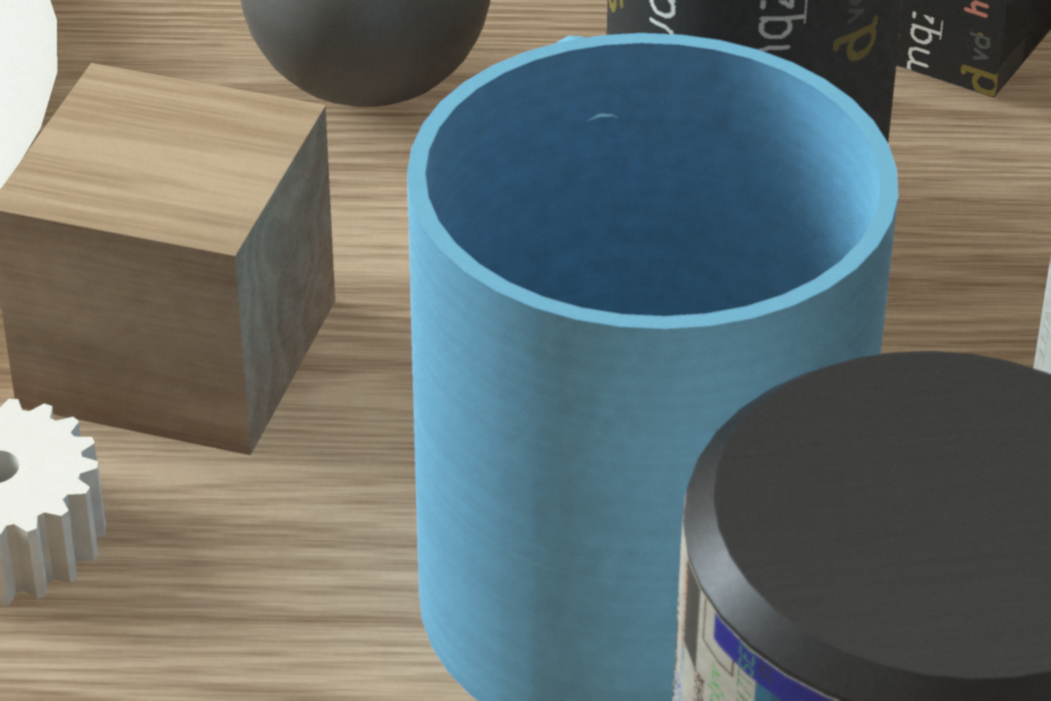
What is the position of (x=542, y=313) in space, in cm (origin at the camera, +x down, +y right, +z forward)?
(-0.6, 0.3, 45.4)

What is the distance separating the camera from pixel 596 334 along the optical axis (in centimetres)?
45.3

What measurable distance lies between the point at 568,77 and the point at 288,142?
78mm

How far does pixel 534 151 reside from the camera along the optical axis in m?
0.519

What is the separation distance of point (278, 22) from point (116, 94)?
63mm

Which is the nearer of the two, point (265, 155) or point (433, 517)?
point (433, 517)

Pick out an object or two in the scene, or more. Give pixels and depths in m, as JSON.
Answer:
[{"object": "block", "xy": [167, 256], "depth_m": 0.545}]

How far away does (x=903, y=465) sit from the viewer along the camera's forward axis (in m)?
0.409

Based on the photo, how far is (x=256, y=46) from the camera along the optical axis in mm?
681

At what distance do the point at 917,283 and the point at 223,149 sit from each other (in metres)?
0.152

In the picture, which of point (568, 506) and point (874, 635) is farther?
point (568, 506)

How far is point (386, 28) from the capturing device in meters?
0.627

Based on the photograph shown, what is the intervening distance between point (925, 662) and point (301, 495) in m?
0.208

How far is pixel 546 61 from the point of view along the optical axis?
1.664 feet

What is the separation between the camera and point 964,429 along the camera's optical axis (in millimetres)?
415

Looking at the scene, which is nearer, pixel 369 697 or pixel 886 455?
pixel 886 455

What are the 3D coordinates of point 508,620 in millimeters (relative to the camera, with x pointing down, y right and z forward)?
(47, -3, 503)

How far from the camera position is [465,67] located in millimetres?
675
